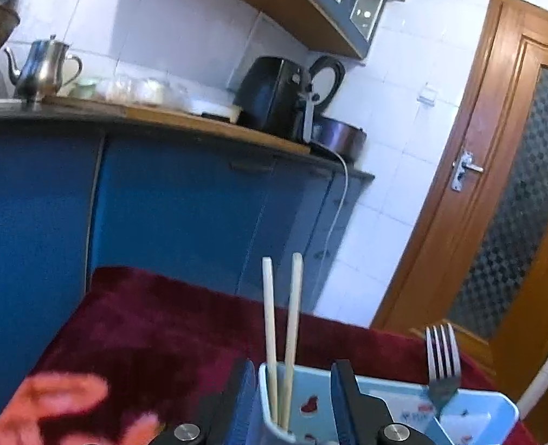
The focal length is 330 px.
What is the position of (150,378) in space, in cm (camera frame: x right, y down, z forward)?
(-11.0, 13.0, 25.4)

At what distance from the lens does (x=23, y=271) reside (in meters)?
0.37

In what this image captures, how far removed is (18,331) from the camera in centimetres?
37.9

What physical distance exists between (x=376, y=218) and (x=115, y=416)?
4.648 ft

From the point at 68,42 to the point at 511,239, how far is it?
1.71 meters

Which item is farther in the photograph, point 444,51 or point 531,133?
point 444,51

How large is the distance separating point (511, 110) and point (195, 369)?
1.50 m

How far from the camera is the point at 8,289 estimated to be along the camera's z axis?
35.6 centimetres

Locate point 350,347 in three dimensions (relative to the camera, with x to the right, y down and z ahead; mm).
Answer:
(99, 159, 399)

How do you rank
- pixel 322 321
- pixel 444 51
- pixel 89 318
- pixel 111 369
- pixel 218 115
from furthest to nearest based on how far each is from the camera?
pixel 444 51
pixel 218 115
pixel 322 321
pixel 89 318
pixel 111 369

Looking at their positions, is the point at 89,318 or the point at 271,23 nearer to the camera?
the point at 89,318

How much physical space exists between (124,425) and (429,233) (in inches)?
54.62

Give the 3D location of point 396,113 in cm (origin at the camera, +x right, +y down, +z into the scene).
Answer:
(54.1, -51.4, 140.2)

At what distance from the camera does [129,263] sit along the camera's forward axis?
55.3 centimetres

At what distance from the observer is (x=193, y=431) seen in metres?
0.07

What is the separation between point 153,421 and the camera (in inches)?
8.25

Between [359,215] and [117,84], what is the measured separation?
3.821ft

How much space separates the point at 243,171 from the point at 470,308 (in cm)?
117.2

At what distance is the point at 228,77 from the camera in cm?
123.4

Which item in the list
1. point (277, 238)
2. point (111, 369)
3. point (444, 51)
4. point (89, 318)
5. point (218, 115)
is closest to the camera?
point (111, 369)

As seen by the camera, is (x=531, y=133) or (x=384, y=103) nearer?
(x=531, y=133)

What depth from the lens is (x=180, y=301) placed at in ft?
1.27

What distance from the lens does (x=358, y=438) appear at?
0.223 ft
